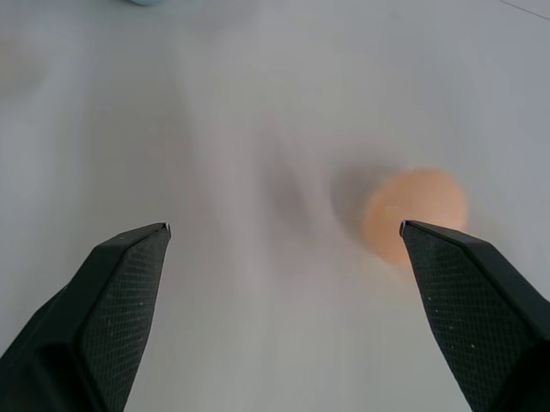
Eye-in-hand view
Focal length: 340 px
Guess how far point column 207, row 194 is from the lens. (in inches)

Roughly 7.2 in.

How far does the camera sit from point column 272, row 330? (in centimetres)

Somewhere near 15.3 cm.

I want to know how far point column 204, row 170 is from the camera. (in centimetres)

About 19.0 cm from the camera.

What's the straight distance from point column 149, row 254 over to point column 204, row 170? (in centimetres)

My estimate is 10.8 cm.

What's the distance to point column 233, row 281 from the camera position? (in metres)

Close to 0.162 m.

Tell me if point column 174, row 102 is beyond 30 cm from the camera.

no

